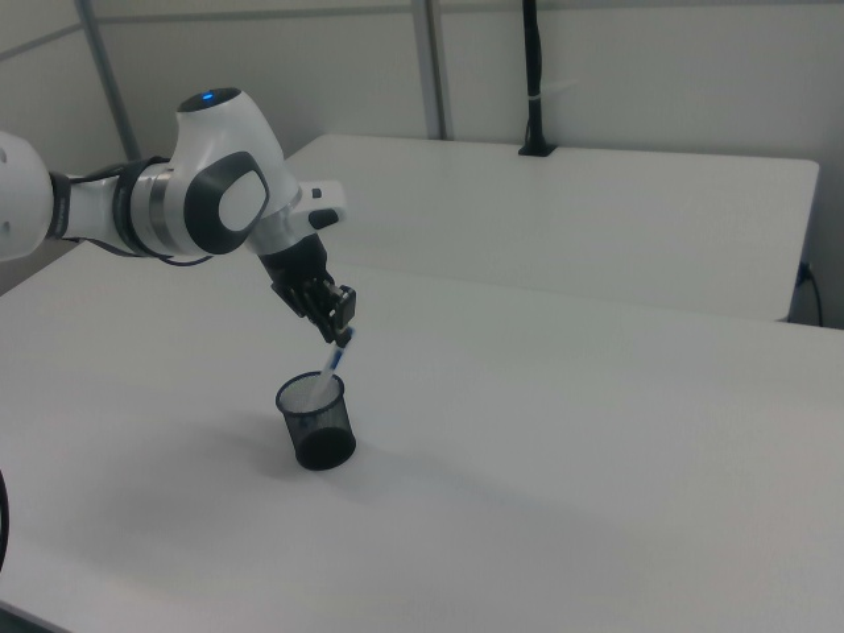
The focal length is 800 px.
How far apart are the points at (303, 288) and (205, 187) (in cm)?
23.4
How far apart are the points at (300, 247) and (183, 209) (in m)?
0.18
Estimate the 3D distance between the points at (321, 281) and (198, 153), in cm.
22.6
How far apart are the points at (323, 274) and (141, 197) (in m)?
0.24
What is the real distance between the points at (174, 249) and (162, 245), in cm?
1.3
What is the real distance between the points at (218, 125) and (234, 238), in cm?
11.3
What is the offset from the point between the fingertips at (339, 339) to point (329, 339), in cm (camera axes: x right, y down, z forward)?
-1.4, 0.0, 0.0
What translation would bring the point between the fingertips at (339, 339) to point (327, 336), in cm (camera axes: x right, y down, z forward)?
-1.5, -0.4, -0.2
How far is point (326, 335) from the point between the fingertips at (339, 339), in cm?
1.8
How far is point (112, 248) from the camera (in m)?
0.85
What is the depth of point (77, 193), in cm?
78.2
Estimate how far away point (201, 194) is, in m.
0.77
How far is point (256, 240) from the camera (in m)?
0.90
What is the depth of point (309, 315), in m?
1.03
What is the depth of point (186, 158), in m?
0.79
